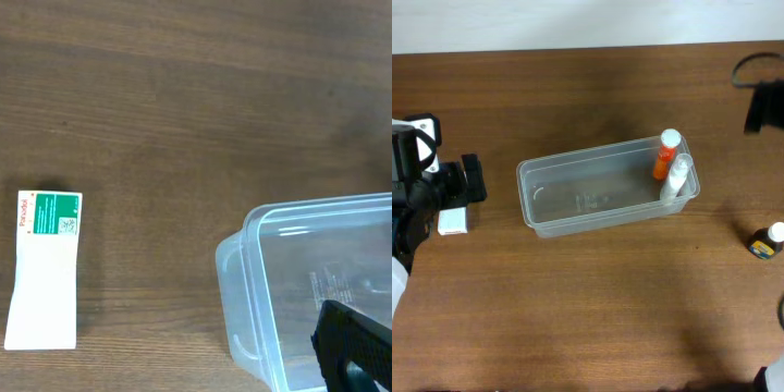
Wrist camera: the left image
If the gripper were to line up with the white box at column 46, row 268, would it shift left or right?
left
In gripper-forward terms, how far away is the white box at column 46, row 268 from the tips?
149 mm
